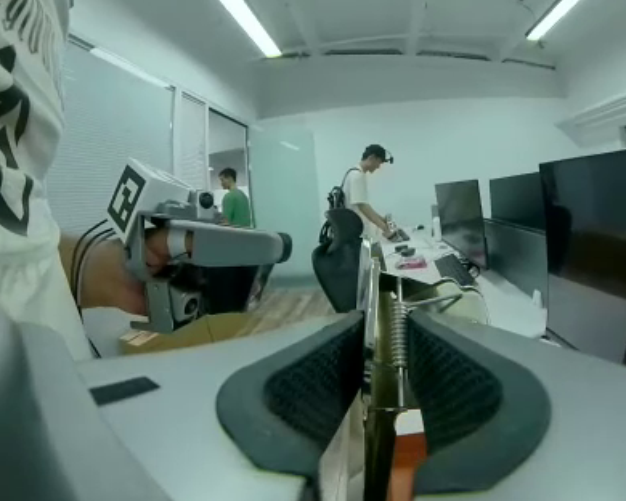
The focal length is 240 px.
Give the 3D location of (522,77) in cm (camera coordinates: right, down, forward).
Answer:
(313.7, -259.8, 216.5)

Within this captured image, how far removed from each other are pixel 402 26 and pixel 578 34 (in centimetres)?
274.6

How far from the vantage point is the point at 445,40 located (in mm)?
2310

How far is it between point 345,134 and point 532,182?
2.81m

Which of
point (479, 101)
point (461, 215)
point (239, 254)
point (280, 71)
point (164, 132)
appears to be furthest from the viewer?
point (280, 71)

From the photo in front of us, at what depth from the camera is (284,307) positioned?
2.99 meters

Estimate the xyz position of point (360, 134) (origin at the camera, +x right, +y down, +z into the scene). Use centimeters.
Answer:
(60.2, -160.2, 305.1)

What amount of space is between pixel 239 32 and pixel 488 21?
3495 millimetres

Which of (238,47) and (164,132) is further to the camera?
(238,47)

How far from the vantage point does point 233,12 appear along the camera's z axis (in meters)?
1.48

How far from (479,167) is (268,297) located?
3.39 meters

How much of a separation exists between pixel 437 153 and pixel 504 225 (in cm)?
250.3

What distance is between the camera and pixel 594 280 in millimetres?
217

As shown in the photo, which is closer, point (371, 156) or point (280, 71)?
point (371, 156)

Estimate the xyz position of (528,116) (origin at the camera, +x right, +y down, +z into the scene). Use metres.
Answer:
(3.132, -1.894, 2.257)

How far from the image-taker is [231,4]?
4.529 ft

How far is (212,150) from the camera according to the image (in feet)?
8.83

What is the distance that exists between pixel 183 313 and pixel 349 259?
93.4cm

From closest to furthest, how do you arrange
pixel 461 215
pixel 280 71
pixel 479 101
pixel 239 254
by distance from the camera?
pixel 239 254
pixel 461 215
pixel 479 101
pixel 280 71

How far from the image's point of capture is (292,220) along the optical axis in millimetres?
3490

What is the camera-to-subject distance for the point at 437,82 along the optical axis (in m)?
2.61

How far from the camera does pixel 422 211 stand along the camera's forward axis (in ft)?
9.76

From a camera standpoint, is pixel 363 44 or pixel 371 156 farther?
pixel 363 44
